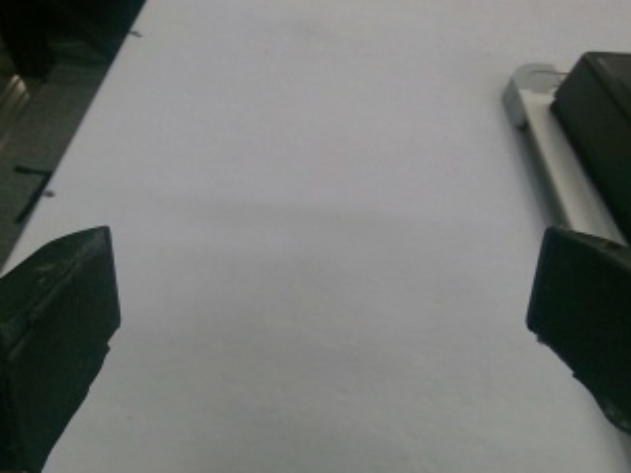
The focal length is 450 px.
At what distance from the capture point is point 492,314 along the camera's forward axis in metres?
0.170

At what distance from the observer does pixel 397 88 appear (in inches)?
9.63

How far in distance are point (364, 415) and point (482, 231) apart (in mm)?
93

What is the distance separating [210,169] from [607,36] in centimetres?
27.3

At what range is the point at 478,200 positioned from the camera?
203mm

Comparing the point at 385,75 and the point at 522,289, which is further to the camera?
the point at 385,75

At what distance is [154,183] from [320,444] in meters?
0.122

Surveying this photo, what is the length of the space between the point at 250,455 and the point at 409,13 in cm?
27.6

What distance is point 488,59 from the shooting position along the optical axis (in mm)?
272

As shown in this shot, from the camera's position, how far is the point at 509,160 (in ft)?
0.722

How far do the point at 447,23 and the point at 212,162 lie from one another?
18.8cm

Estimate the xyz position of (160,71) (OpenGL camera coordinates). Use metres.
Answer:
(-0.082, 0.087, -0.231)

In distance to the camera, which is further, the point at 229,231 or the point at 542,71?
the point at 542,71

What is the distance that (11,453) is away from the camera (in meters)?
0.057

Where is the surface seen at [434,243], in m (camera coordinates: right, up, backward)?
(0.047, -0.003, -0.186)

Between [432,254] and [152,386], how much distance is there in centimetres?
11.5

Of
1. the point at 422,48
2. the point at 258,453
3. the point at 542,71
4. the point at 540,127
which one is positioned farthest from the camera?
the point at 422,48

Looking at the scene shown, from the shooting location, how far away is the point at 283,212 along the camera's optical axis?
18.6 cm

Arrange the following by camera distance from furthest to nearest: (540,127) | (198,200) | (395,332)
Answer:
(540,127)
(198,200)
(395,332)

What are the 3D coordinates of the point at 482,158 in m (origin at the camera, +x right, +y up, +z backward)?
(0.078, 0.037, -0.219)

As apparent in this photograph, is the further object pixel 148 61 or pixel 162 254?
pixel 148 61

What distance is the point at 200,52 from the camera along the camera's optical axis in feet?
0.800

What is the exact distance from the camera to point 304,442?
0.448ft
